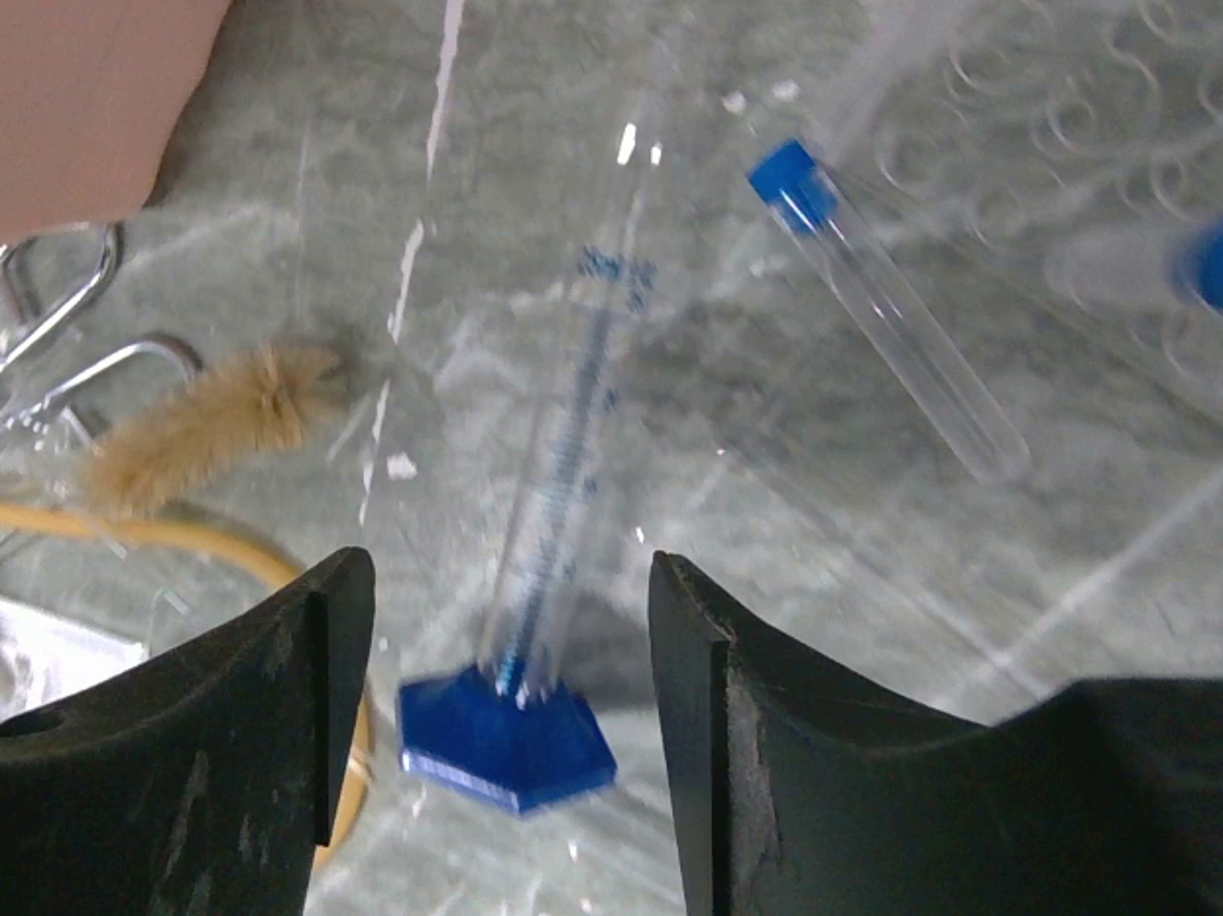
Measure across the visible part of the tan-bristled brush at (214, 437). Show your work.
Real size ≈ 2.4 cm
Endpoints: (191, 385), (228, 467)
Apparent size = √((228 - 191)² + (467 - 385)²) = 90 px
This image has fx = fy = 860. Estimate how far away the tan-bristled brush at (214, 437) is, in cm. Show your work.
Depth = focal length · real size / apparent size = 860 · 2.4 / 90 = 22.9 cm
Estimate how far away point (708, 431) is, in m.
0.201
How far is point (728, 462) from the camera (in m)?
0.201
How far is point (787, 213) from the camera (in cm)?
17.7
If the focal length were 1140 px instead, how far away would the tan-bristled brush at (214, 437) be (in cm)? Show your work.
Depth = focal length · real size / apparent size = 1140 · 2.4 / 90 = 30.4 cm
